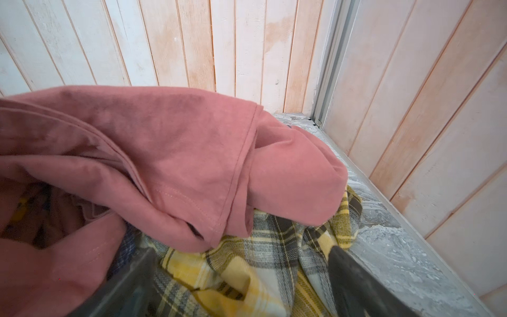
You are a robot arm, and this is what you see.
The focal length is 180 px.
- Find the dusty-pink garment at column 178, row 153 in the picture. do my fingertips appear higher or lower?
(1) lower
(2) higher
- (1)
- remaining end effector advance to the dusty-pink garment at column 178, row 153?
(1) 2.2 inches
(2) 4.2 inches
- (1)
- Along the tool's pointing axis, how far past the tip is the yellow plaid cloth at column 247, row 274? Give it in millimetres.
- 16 millimetres
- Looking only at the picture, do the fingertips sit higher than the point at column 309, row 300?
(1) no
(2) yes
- (2)
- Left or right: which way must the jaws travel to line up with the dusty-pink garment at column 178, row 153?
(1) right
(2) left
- (2)
